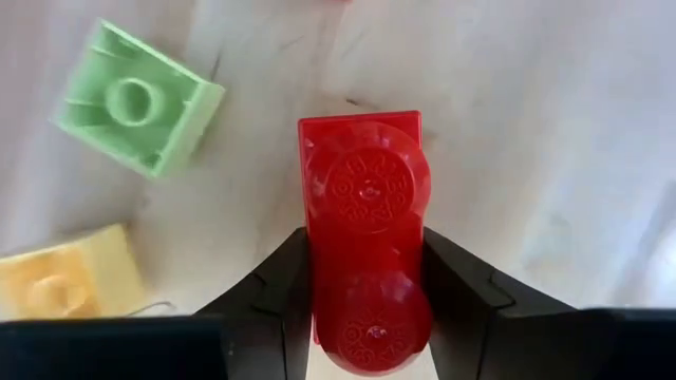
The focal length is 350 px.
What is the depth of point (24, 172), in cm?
11.9
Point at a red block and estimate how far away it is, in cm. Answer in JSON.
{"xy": [363, 238], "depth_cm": 7.4}
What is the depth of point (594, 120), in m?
0.118
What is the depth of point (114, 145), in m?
0.096
